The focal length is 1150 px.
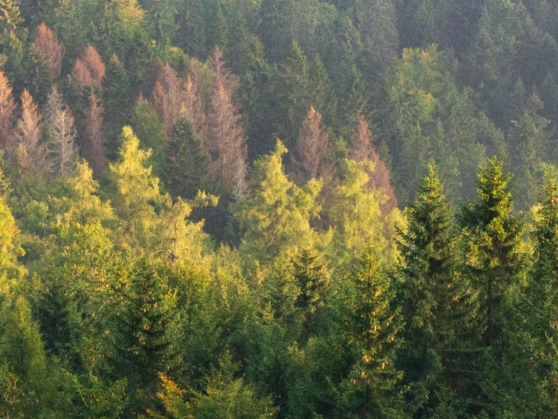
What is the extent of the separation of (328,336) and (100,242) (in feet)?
117

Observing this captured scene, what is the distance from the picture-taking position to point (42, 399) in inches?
1794

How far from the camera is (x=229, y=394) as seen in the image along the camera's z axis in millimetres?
38336

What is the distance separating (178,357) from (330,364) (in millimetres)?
7804

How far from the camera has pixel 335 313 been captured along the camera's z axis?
41477mm

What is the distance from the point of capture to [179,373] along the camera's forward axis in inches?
1799

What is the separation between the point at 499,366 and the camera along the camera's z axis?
3778 centimetres

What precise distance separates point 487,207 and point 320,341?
759cm

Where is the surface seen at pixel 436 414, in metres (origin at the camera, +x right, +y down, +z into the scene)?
(5.23, 6.77, 37.74)

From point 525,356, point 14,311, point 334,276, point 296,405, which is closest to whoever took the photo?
point 525,356

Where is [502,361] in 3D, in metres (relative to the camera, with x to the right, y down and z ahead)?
(7.46, 5.06, 38.13)

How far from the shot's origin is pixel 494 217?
39122 mm

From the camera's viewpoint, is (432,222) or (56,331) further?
(56,331)

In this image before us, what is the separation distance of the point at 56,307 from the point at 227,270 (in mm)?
21150

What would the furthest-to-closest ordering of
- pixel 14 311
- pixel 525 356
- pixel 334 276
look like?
1. pixel 334 276
2. pixel 14 311
3. pixel 525 356

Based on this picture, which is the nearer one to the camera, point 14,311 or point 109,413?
point 109,413

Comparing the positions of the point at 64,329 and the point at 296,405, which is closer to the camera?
the point at 296,405

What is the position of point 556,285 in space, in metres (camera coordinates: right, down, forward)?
(8.21, 2.24, 33.85)

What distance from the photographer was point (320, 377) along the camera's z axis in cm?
4034

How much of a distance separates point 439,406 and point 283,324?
1313 centimetres

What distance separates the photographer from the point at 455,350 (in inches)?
1556

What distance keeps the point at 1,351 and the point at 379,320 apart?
752 inches

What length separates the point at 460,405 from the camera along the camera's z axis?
39.2m
